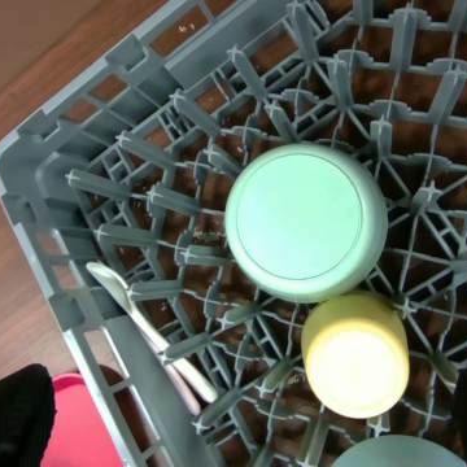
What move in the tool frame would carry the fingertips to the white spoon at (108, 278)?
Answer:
Left 12.3 cm, down 11.1 cm, forward 23.4 cm.
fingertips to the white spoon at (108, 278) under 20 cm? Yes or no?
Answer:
No.
